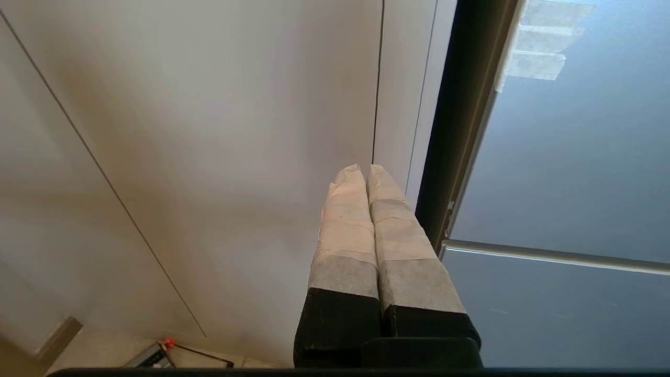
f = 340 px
Which one's nearer, pixel x=281, y=347 or pixel x=473, y=166?
pixel x=473, y=166
In the actual world, pixel x=463, y=39 is how far from pixel x=469, y=196? Report lengths in mm. Just the number.
200
Identify whichever of pixel x=455, y=125 and pixel x=129, y=360 lies farther from the camera.
pixel x=129, y=360
Need depth of pixel x=474, y=63 from the camera. Report lengths in mm. Just the number.
391
Work out how far pixel x=474, y=63 is from pixel x=281, y=347. Report lengths in mm. Just the number.
975
